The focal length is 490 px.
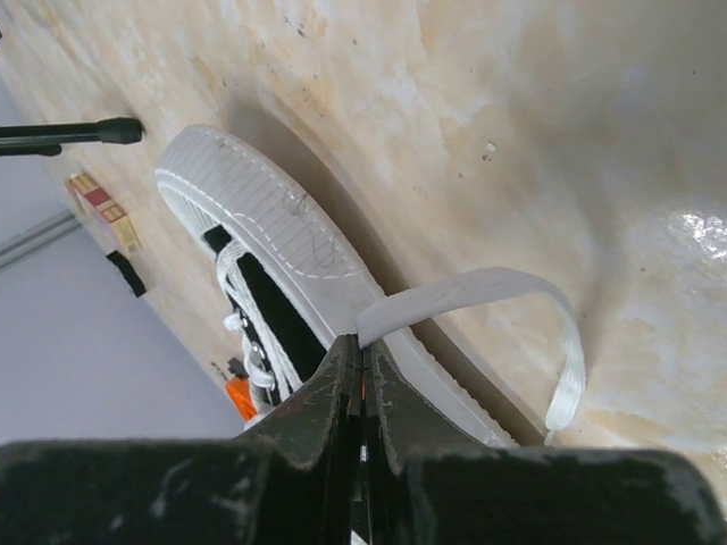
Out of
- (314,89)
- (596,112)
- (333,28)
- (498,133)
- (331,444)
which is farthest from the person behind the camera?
(314,89)

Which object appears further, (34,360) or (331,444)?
(34,360)

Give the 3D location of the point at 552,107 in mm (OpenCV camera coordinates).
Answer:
(47, -41, 122)

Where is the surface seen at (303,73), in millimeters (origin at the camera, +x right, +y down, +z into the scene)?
(-22, -75, 186)

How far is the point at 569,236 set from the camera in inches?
5.53

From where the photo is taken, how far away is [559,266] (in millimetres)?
149

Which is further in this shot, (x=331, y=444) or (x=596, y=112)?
(x=596, y=112)

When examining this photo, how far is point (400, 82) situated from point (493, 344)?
0.352 feet

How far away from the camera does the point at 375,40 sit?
0.496 feet

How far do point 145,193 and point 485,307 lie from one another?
0.369m

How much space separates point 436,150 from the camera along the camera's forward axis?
15.9cm

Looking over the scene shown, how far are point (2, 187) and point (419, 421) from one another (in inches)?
35.72

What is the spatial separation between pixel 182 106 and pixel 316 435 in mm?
257

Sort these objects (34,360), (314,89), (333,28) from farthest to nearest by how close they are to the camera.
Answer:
(34,360) → (314,89) → (333,28)

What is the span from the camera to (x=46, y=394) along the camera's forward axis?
803mm

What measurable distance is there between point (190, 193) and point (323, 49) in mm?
82

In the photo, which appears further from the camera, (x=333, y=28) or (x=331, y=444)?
(x=333, y=28)

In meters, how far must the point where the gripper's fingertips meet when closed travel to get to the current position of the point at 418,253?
0.063

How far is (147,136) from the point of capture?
1.167 ft

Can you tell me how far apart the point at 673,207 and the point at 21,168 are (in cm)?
90.4

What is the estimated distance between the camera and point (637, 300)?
13.6cm

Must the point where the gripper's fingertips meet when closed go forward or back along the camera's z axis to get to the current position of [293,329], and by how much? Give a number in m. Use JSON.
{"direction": "forward", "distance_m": 0.053}

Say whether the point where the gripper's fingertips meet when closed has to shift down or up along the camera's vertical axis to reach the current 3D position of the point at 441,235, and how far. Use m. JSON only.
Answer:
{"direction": "up", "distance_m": 0.035}

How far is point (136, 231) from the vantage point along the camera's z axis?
574mm

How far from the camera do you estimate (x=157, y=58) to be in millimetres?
271

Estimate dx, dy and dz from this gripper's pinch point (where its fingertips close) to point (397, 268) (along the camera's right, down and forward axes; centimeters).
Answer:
(1.5, -2.3, 6.8)

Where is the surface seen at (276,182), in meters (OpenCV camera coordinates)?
(-0.035, -0.036, 0.198)
